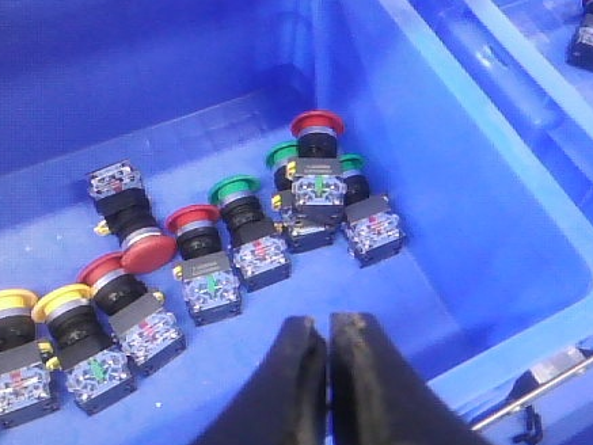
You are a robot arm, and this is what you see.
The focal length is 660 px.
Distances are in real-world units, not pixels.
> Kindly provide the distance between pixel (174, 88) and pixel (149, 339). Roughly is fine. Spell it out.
One hundred ninety-five millimetres
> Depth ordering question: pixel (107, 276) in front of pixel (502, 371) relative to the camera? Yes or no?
No
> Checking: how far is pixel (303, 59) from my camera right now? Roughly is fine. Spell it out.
Five hundred twenty-four millimetres
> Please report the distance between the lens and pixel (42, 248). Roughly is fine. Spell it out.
Four hundred seventy-seven millimetres
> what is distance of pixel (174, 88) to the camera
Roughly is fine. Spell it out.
Five hundred nine millimetres
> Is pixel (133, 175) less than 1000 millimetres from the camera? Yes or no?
Yes
